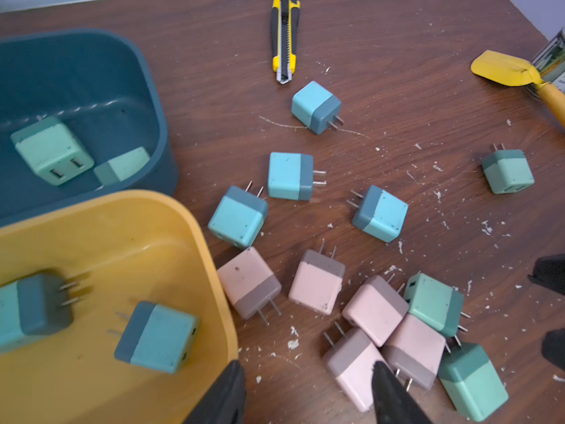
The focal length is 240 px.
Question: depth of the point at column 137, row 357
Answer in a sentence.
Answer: The camera is separated from the point at column 137, row 357 by 17 cm.

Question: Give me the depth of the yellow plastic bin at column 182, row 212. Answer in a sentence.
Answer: Looking through the camera, the yellow plastic bin at column 182, row 212 is about 18 cm away.

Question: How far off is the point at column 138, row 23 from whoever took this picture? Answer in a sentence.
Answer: From the lens, the point at column 138, row 23 is about 35 cm away.

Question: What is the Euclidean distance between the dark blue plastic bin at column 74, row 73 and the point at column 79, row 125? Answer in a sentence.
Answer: The direct distance between the dark blue plastic bin at column 74, row 73 and the point at column 79, row 125 works out to 5 cm.

